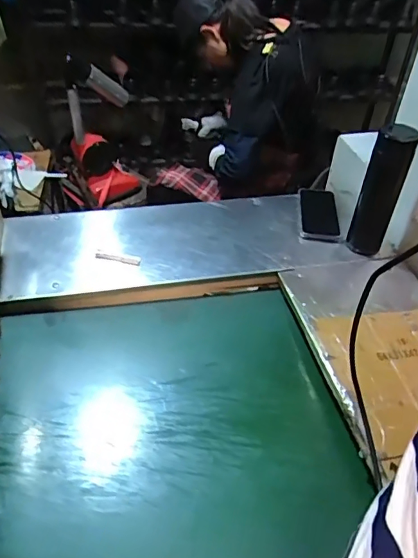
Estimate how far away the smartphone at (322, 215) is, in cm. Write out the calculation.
Edges: (320, 190), (320, 240)
Actual size parallel to the image plane ≈ 10.2 cm
Apparent size = 240 - 190 = 50 px
Focal length ≈ 480 px
Depth = focal length * actual size / apparent size = 480 * 10.2 / 50 = 97.9 cm
